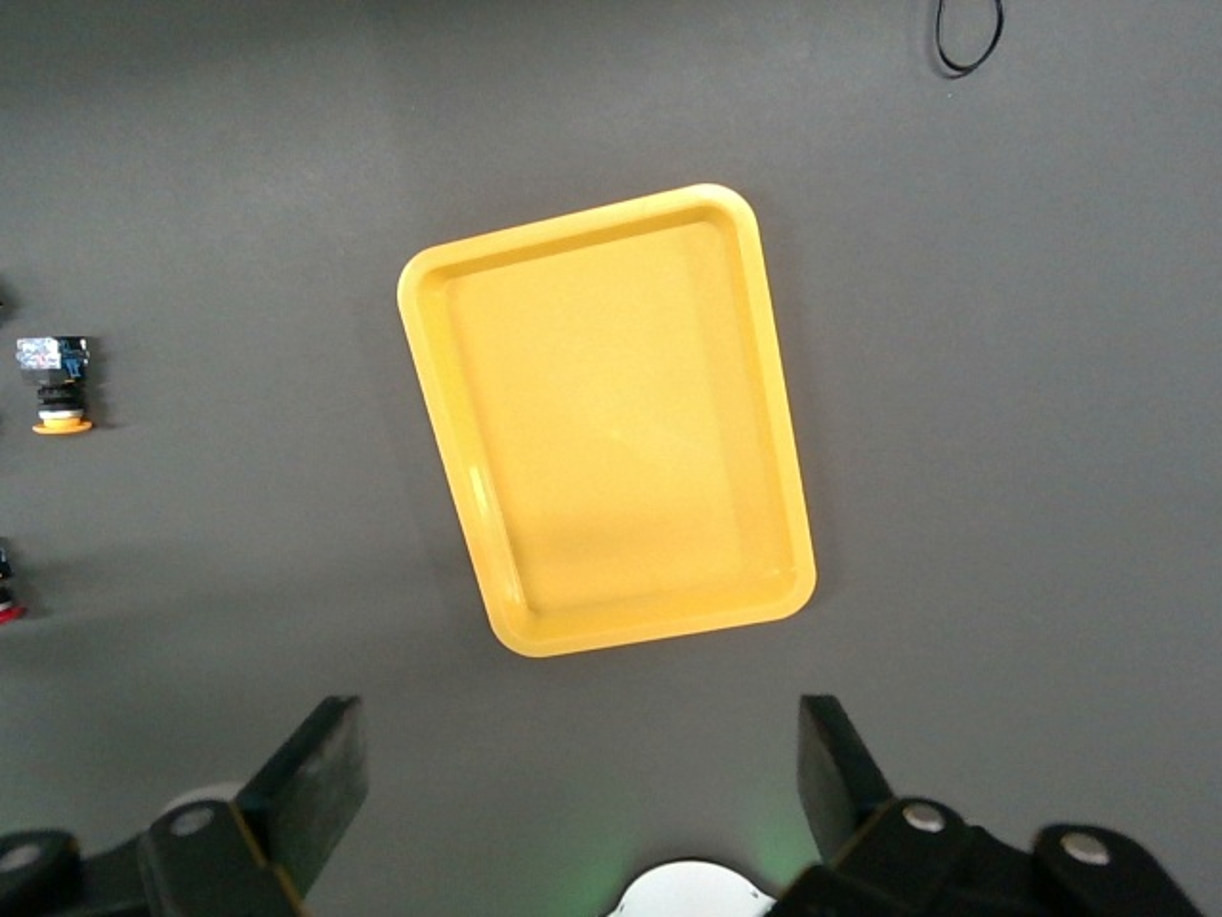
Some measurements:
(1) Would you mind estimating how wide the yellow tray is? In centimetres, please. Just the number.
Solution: 26.5
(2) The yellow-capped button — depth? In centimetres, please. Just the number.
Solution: 59.1
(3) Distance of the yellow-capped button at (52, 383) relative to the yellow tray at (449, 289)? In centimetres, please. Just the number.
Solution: 33.7
